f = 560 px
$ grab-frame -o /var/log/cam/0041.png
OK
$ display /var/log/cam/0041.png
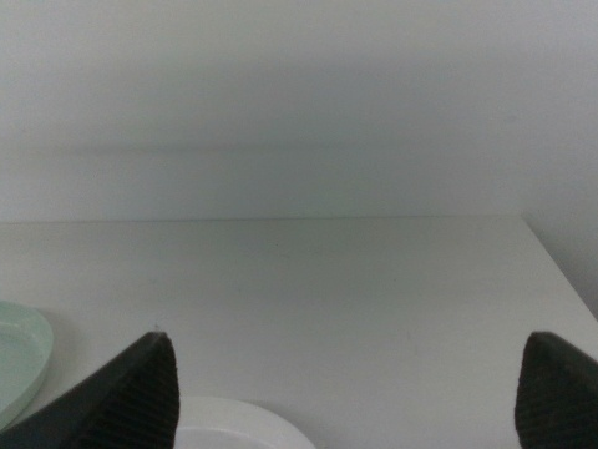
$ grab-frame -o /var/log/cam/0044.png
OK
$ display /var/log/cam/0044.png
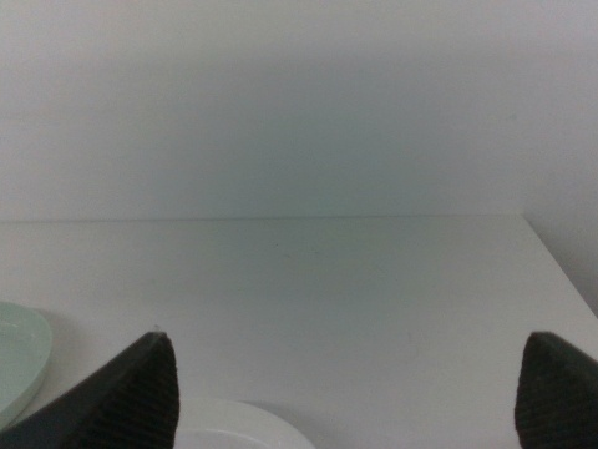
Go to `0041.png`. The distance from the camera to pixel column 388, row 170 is 0.639 m.
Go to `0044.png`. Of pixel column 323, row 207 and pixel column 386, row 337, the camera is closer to pixel column 386, row 337.
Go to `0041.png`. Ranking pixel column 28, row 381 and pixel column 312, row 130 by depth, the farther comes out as pixel column 312, row 130.
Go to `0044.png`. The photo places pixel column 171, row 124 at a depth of 0.629 m.
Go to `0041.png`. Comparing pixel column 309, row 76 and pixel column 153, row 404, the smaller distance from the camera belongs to pixel column 153, row 404.
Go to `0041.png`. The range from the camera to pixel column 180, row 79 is 0.607 m.
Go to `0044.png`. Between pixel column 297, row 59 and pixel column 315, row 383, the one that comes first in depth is pixel column 315, row 383.
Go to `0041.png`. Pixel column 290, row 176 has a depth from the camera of 0.648 m.
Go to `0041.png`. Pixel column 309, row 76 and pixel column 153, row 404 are 0.531 m apart.
